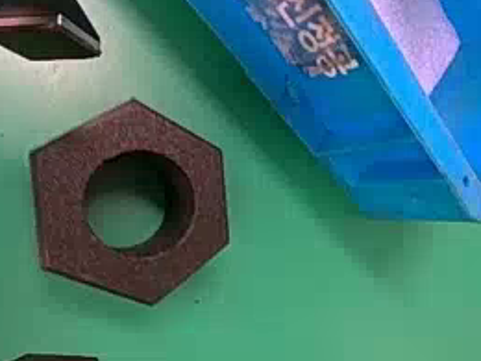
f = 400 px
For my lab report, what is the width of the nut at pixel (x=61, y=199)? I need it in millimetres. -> 84
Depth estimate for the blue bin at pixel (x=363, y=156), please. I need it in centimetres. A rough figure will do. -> 27
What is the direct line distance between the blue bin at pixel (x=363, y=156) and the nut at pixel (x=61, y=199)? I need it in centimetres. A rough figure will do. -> 18
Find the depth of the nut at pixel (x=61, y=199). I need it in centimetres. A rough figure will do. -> 17
